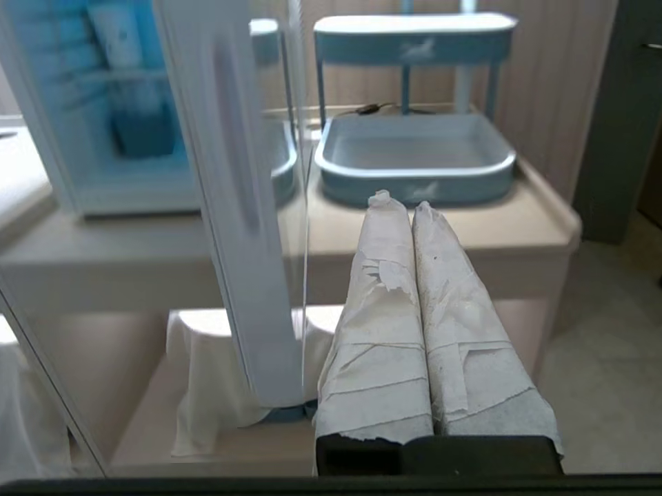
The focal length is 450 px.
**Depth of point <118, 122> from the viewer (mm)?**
793

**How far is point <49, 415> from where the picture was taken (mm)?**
945

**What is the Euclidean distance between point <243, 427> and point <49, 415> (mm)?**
378

